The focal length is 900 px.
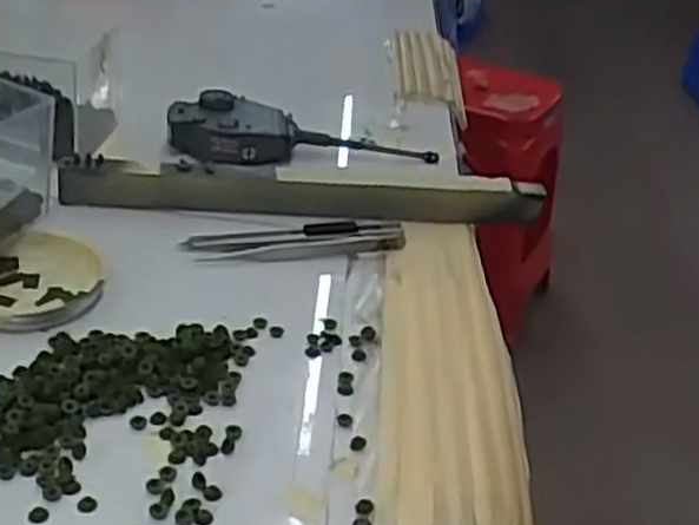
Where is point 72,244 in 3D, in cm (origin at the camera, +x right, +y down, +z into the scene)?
(-15.0, -1.0, 48.0)

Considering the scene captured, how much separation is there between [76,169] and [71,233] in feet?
0.163

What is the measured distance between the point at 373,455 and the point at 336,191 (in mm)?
211

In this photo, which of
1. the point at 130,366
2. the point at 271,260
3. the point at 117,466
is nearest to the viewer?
the point at 117,466

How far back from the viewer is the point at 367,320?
1.540ft

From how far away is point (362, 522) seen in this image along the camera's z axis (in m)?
0.345

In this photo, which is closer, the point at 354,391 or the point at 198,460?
the point at 198,460

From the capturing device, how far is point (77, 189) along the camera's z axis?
1.730ft

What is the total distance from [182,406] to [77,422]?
1.77 inches

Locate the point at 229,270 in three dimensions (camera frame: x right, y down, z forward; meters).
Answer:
(-0.067, 0.005, 0.498)

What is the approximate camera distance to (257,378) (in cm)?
41.7

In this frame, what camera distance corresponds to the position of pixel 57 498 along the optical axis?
0.337 metres

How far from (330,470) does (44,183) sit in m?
0.238

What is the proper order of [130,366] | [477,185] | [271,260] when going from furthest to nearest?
[477,185], [271,260], [130,366]

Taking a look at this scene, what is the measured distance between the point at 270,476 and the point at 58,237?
20.1 cm

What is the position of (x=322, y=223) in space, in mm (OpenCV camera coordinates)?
(-16, -24, 543)

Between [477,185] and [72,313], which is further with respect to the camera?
[477,185]

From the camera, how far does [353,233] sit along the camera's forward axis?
0.529 meters

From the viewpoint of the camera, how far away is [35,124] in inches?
18.42

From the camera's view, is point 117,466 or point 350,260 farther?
point 350,260

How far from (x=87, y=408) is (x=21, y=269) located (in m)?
0.124

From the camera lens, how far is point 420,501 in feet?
1.159

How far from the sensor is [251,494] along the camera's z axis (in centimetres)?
35.4
